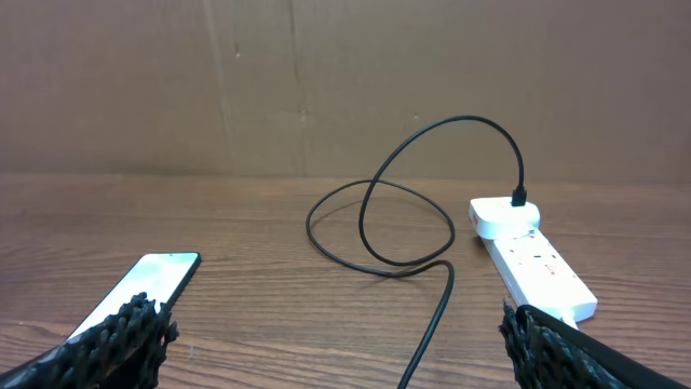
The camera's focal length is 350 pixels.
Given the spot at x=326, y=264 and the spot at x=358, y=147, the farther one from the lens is the spot at x=358, y=147.
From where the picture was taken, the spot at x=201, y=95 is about 618 mm away.
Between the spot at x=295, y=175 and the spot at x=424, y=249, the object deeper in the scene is the spot at x=295, y=175.
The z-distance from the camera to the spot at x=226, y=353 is 304 mm.
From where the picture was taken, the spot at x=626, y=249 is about 406 mm away.
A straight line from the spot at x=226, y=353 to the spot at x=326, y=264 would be 146 mm long.
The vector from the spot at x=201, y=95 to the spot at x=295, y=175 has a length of 217 mm.
